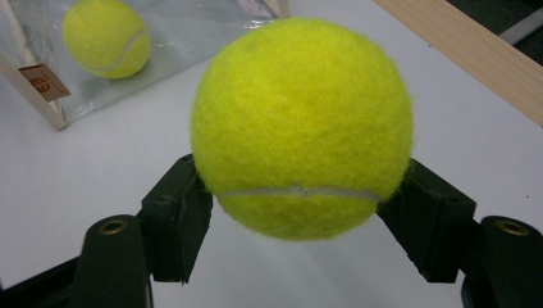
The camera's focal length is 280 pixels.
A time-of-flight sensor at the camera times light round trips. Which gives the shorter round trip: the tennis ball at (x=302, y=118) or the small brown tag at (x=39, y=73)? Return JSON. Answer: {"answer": "the tennis ball"}
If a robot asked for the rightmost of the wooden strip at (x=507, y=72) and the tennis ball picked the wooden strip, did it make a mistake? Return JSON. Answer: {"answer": "no"}
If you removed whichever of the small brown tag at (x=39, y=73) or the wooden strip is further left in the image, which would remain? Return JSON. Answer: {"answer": "the wooden strip"}
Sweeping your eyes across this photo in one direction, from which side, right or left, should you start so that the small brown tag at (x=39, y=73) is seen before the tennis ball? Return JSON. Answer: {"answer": "left"}
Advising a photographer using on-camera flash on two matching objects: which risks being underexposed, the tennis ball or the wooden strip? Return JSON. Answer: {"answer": "the wooden strip"}
